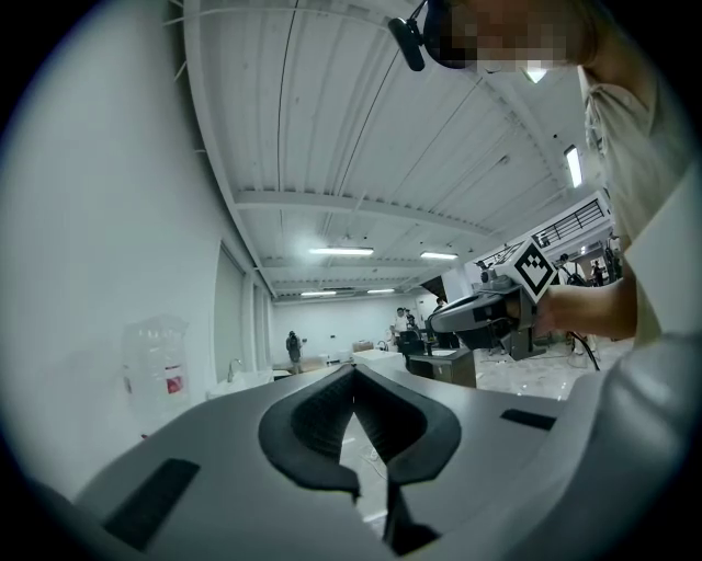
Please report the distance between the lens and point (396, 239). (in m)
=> 3.354 meters.
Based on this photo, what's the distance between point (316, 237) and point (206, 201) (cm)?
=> 185.6 centimeters.
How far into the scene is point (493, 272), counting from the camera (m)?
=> 0.208 meters.
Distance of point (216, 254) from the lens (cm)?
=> 154.7 centimeters.
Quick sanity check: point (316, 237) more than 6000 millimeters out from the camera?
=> Nope.
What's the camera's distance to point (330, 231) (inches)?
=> 110.6 inches.
